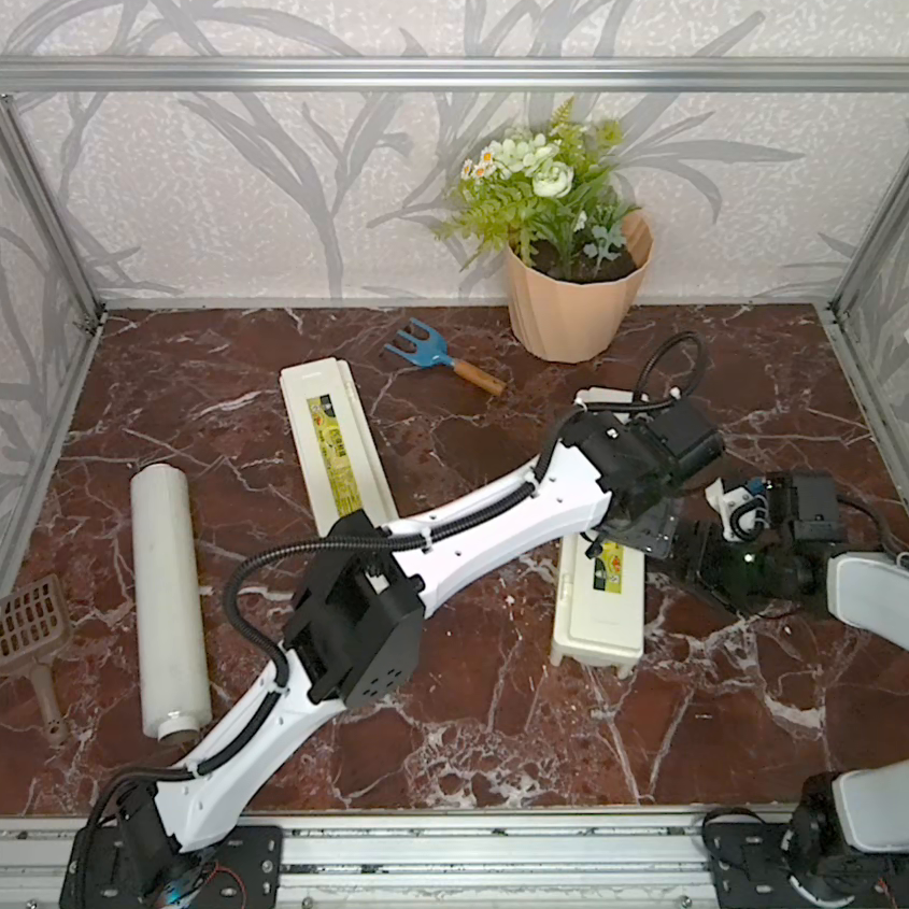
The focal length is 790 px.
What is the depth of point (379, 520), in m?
0.898
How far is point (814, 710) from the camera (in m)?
0.849
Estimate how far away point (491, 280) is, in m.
1.247
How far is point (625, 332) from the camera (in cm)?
119.1
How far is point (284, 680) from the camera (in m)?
0.599
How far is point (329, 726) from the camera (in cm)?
84.0
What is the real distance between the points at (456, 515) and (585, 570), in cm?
33.2
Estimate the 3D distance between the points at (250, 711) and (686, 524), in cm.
49.3
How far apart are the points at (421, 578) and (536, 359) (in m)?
0.646
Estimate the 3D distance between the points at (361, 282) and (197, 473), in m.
0.393
